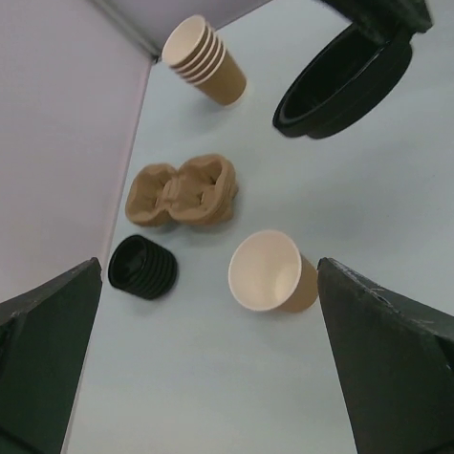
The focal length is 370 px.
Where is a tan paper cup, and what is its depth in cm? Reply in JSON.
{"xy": [184, 43], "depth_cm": 58.4}
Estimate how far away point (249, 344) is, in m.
0.475
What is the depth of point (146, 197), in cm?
65.4
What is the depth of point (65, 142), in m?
0.716
